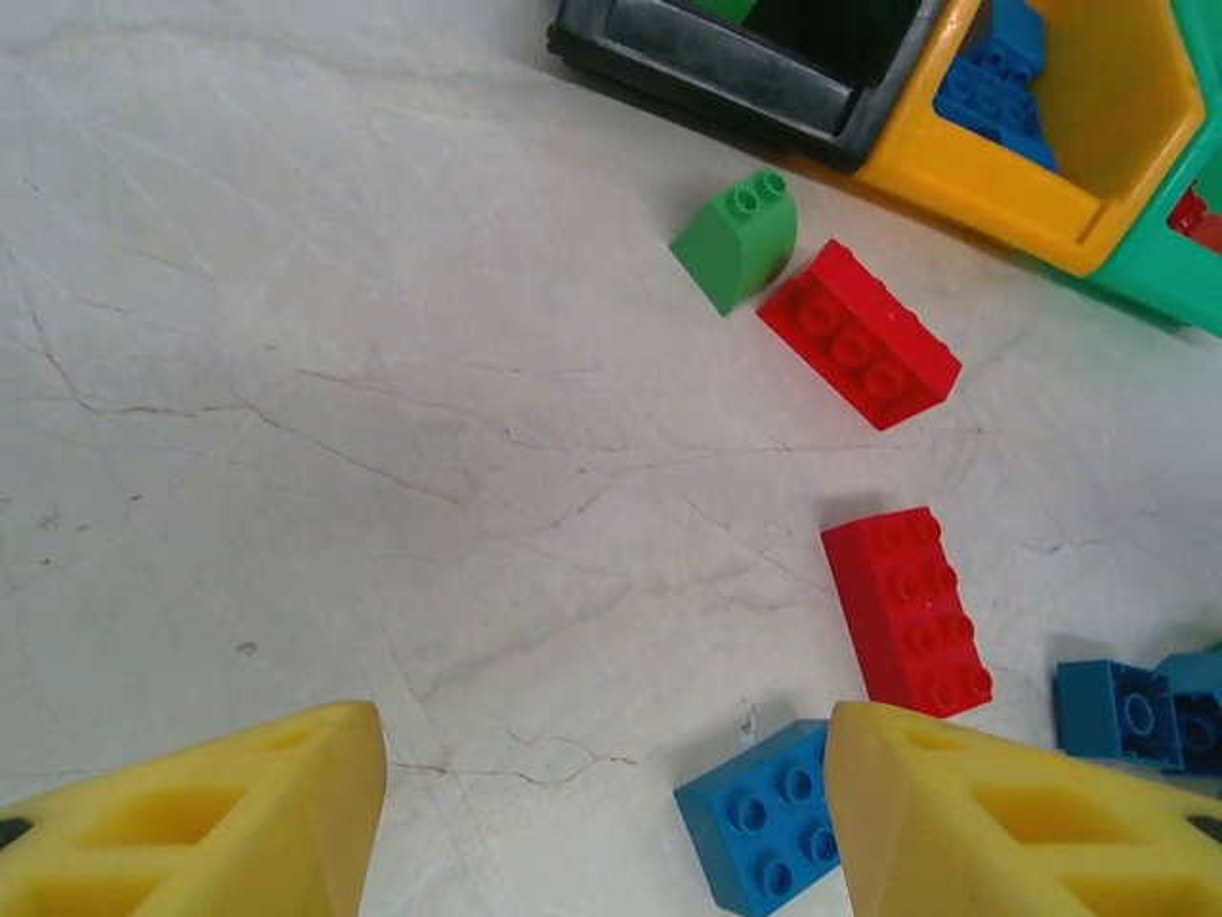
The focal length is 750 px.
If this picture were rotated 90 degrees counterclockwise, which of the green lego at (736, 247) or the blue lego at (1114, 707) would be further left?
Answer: the green lego
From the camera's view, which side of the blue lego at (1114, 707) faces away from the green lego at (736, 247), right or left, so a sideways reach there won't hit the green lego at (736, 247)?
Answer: right
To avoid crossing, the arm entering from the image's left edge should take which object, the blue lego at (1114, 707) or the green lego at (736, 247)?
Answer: the green lego
